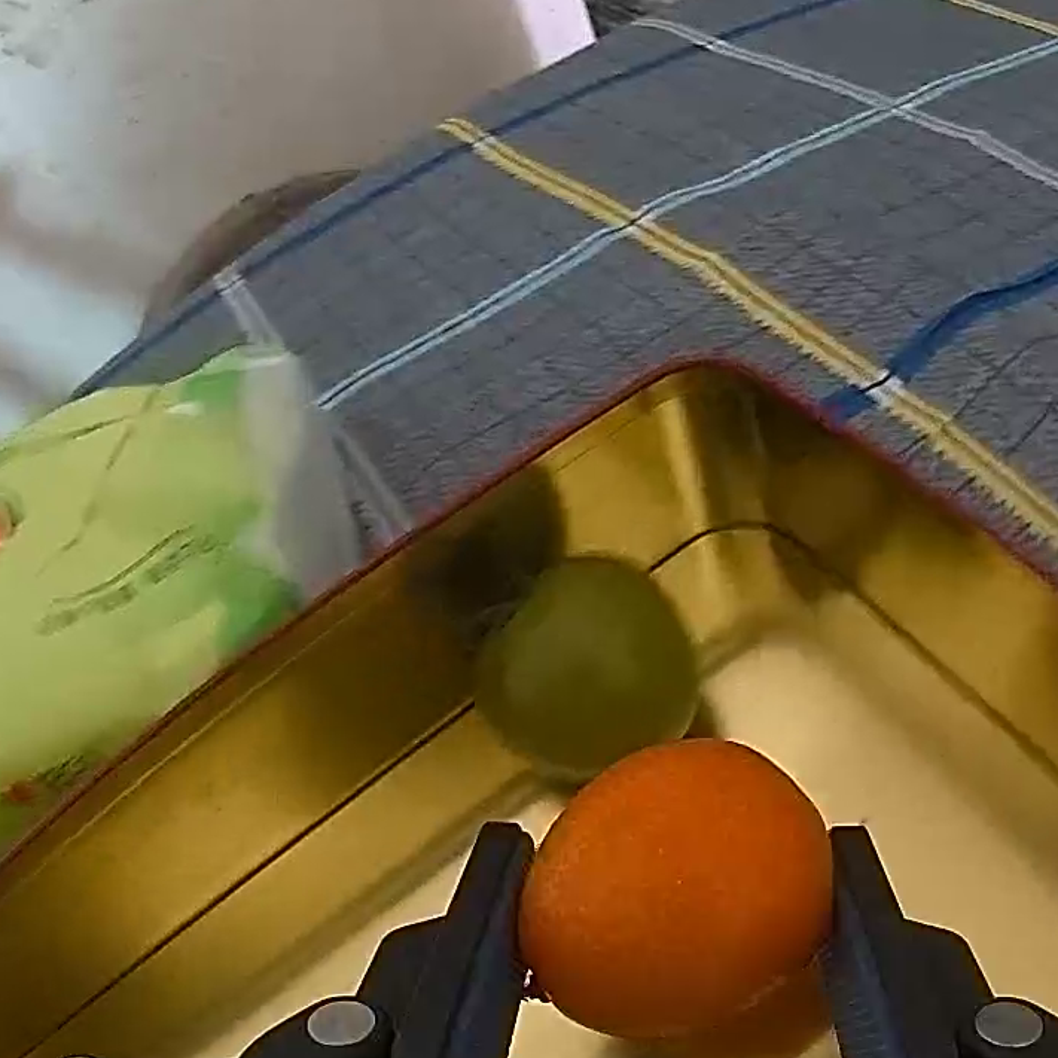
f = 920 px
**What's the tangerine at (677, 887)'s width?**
4.0 cm

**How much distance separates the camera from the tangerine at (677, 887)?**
10.0 cm

